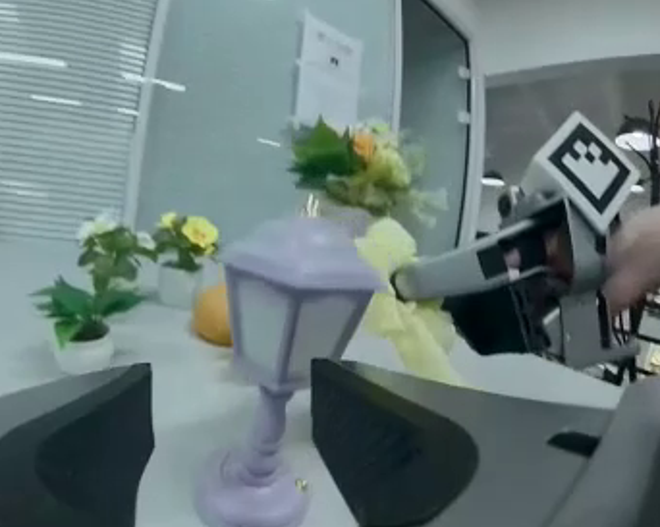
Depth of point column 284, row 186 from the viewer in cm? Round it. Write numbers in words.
One hundred five centimetres.
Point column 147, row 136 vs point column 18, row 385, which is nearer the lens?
Point column 18, row 385.
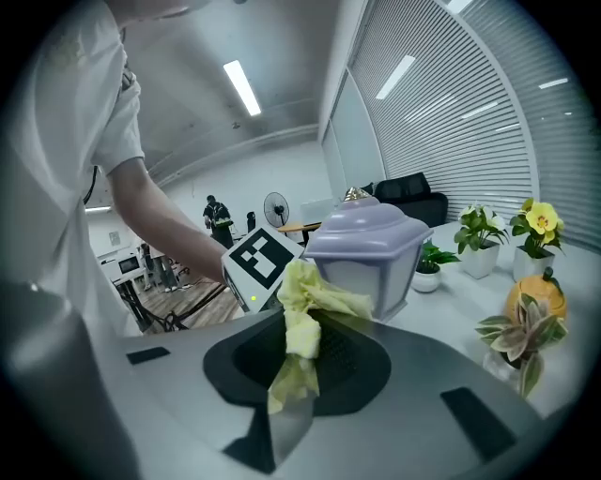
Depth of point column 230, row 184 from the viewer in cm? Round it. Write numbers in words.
Three hundred twenty-eight centimetres.
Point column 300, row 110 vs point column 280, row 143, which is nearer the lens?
Point column 300, row 110.
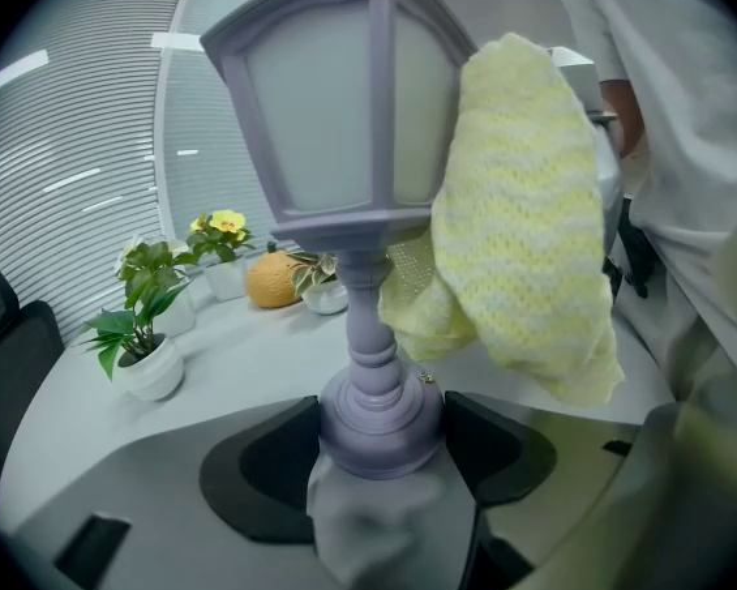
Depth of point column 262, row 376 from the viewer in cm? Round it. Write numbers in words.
Fifteen centimetres.
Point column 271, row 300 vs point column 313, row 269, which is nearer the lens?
Point column 313, row 269.
